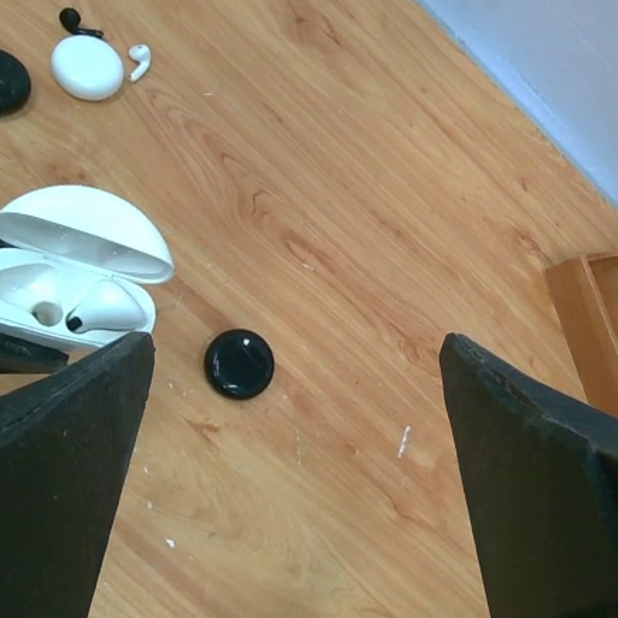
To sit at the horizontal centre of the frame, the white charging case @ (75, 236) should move right.
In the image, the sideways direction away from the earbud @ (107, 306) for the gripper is right.
